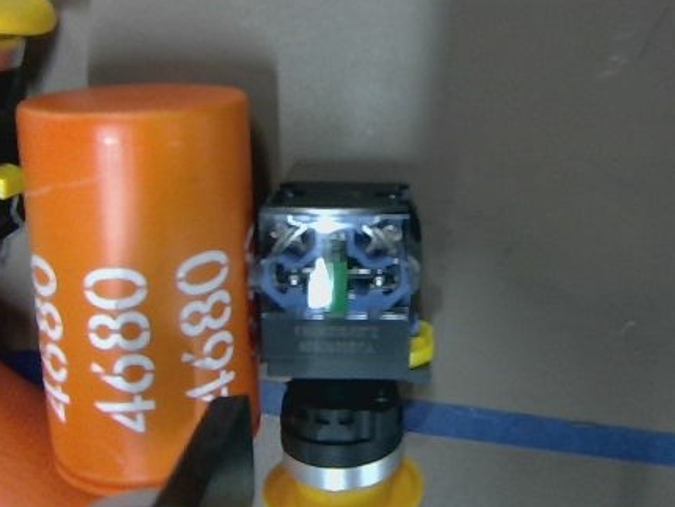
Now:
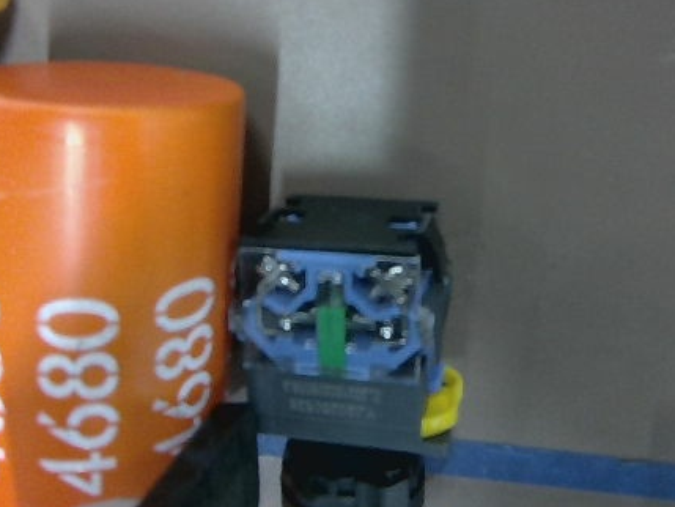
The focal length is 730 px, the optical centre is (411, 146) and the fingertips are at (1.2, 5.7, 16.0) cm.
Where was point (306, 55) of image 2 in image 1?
[299, 70]
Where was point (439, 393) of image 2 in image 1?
[418, 336]
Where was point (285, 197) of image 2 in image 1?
[285, 184]
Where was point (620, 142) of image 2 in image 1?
[566, 144]
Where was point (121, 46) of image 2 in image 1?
[148, 64]
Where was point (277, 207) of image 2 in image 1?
[281, 189]
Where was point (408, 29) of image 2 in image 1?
[384, 48]
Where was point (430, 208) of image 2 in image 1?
[406, 187]
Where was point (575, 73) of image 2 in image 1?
[525, 85]
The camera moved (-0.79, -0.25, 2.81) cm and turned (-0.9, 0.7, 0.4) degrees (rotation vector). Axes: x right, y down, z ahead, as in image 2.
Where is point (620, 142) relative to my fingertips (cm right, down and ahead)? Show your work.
Same point in image 1: (566, 144)
Lens distortion: small
With the camera's turn undone = (566, 144) rotated by (0.9, -0.7, -0.4) degrees = (557, 132)
Parallax in x = 557 − 620 = -63 px
Pixels from centre = 557 − 411 = 146 px
Depth = (focal length × move right − pixels from centre × move ahead) / parallax = (730 × (-0.79) − 146 × 2.81) / (-63) = (-576.7 − 410.26) / (-63) = -986.96 / (-63) = 15.7 cm
Right of the camera = (x − centre x) × depth / focal length = (620 − 411) × 15.7 / 730 = 4.5 cm
Down from the camera = (y − centre y) × depth / focal length = (142 − 146) × 15.7 / 730 = -0.1 cm
From the fingertips = (right, down, depth) − fingertips = (4.5, -0.1, 15.7) − (1.2, 5.7, 16.0) = (3.3, -5.8, -0.3) cm
Between the fingers? no
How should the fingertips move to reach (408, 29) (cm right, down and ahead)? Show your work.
Same point in image 1: (384, 48)
Lens distortion: small
With the camera's turn undone = (384, 48) rotated by (0.9, -0.7, -0.4) degrees = (374, 36)
Parallax in x = 374 − 408 = -34 px
Pixels from centre = 374 − 411 = -37 px
Depth = (focal length × move right − pixels from centre × move ahead) / parallax = (730 × (-0.79) − (-37) × 2.81) / (-34) = (-576.7 − (-103.97)) / (-34) = -472.73 / (-34) = 13.9 cm
Right of the camera = (x − centre x) × depth / focal length = (408 − 411) × 13.9 / 730 = -0.1 cm
Down from the camera = (y − centre y) × depth / focal length = (29 − 146) × 13.9 / 730 = -2.2 cm
From the fingertips = (right, down, depth) − fingertips = (-0.1, -2.2, 13.9) − (1.2, 5.7, 16.0) = (-1.3, -7.9, -2.1) cm
Between the fingers? no
